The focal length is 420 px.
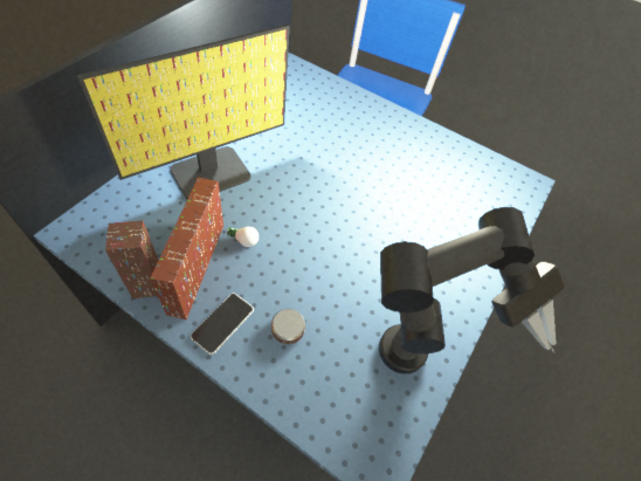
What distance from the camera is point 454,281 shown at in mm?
1206

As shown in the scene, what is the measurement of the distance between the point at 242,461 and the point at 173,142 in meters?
1.077

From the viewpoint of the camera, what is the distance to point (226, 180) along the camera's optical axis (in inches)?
51.64

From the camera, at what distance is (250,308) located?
1.078 meters

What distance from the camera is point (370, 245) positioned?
1245 mm

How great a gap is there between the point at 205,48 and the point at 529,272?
0.886 metres

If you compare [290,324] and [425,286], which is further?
[290,324]

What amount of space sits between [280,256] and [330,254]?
14.5 cm

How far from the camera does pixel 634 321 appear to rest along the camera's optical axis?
1934mm

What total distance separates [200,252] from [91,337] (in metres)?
0.886

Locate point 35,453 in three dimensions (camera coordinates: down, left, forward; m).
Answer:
(0.716, 0.958, 1.362)

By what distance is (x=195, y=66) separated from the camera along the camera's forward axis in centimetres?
102.2

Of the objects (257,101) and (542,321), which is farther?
(257,101)

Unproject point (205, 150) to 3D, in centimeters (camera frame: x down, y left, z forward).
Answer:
(-26.8, 34.5, 124.3)

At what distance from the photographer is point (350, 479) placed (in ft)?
2.925

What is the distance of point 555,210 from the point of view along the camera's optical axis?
227.1 centimetres
